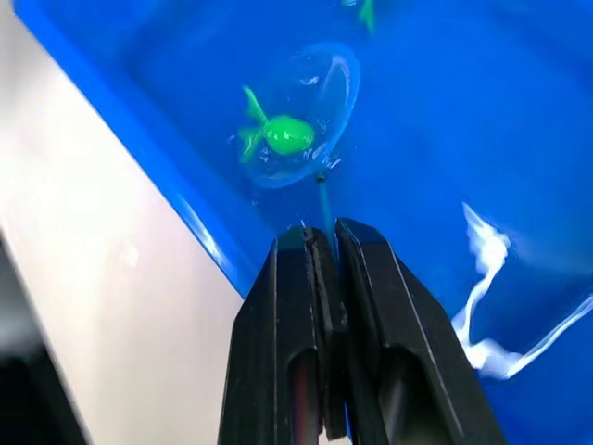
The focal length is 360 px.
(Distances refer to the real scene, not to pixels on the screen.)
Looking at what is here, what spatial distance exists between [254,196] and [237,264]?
0.059 m

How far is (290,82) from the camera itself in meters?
0.166

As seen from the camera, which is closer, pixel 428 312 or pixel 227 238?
pixel 428 312

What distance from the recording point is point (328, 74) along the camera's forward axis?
0.528 feet

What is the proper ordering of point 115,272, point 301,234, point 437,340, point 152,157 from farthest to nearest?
point 115,272
point 152,157
point 301,234
point 437,340

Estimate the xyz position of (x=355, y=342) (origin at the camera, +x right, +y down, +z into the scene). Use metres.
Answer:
(0.010, 0.021, 0.064)

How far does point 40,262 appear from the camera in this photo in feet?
0.746

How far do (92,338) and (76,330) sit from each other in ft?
0.045

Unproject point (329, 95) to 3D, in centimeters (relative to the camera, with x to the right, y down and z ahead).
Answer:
(1.4, -5.5, 15.9)

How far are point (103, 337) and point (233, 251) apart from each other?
0.478ft

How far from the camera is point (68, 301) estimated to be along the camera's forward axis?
0.709 ft

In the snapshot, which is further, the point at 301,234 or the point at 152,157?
the point at 152,157

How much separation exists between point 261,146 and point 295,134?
0.055ft

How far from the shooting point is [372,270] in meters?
0.067

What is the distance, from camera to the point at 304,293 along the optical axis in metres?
0.064

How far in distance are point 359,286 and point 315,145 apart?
0.100 meters

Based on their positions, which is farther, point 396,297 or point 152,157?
point 152,157

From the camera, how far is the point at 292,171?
0.155 metres

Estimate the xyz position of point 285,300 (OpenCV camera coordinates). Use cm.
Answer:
(-0.2, 1.4, 6.3)

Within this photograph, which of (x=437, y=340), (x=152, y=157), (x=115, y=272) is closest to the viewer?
(x=437, y=340)

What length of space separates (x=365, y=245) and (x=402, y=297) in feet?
0.046

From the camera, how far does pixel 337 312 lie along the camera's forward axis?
64mm

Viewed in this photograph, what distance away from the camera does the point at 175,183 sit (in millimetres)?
126
